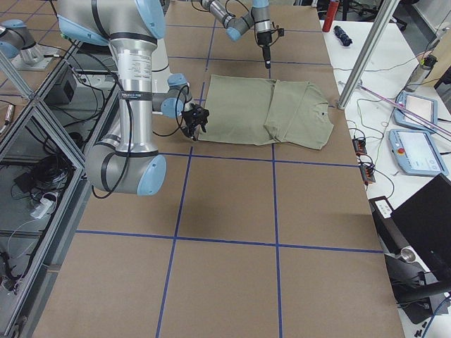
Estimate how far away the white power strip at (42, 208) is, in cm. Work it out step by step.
Physical size ≈ 15.7 cm
Edges: (35, 217), (48, 199)
Size in pixels = sqrt((48 - 35)^2 + (217 - 199)^2) = 22 px
Focal length ≈ 260 px
Distance = focal length * physical size / size in pixels = 260 * 15.7 / 22 = 185.5 cm
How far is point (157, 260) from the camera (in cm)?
97.2
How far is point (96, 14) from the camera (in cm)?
62.2
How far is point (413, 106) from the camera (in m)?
1.816
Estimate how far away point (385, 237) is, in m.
1.101
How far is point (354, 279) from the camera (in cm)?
93.6
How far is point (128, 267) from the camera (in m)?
0.956
